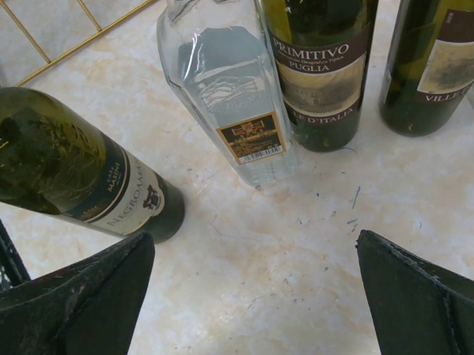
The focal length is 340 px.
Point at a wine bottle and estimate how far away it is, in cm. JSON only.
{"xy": [32, 156], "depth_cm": 19.9}
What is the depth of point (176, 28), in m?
0.192
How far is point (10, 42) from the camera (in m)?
0.521
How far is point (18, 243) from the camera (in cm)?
41.0
